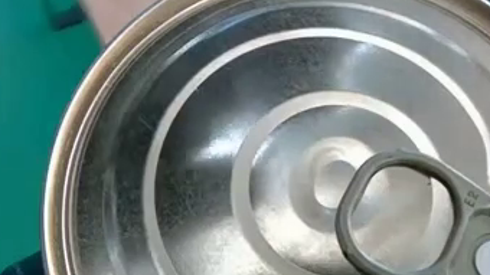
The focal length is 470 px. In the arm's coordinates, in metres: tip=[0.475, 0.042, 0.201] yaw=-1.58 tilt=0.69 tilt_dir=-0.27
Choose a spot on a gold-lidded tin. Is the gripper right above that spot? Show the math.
Gold-lidded tin: at (337, 195)
Spot straight below the gripper: (322, 232)
Offset right in the image: about -0.006 m, after correcting for the viewing angle (in raw pixels, the point is right of the landing spot)
Offset up in the image: about 0.002 m
Image right, in the arm's axes = (cos(yaw), sin(yaw)) = (cos(-1.58), sin(-1.58)) = (-0.009, -1.000)
Image up, in the arm's axes = (-sin(yaw), cos(yaw)) = (1.000, -0.009)
Move = offset right * image right + offset up * image up = -0.006 * (-0.009, -1.000) + 0.002 * (1.000, -0.009) = (0.002, 0.006) m
Goal = tip + move = (0.475, 0.042) + (0.002, 0.006) = (0.477, 0.048) m
Length of the move = sqrt(0.002^2 + 0.006^2) = 0.006 m
Lined up (within 0.02 m)? 0.006 < 0.02, so yes
